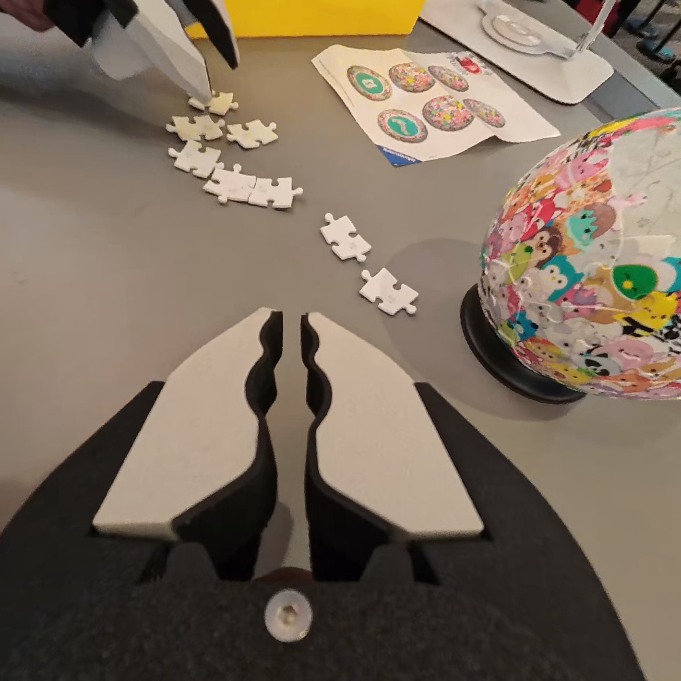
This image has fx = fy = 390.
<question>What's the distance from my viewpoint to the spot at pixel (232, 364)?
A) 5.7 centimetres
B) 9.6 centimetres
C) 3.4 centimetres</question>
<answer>B</answer>
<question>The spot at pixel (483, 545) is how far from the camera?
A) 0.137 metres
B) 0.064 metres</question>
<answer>B</answer>
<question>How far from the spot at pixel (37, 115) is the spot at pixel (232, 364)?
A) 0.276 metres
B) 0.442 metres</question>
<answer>A</answer>
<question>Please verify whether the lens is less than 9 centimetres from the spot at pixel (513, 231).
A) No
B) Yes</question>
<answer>A</answer>
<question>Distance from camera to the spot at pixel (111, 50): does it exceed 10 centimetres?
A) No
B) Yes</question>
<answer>B</answer>
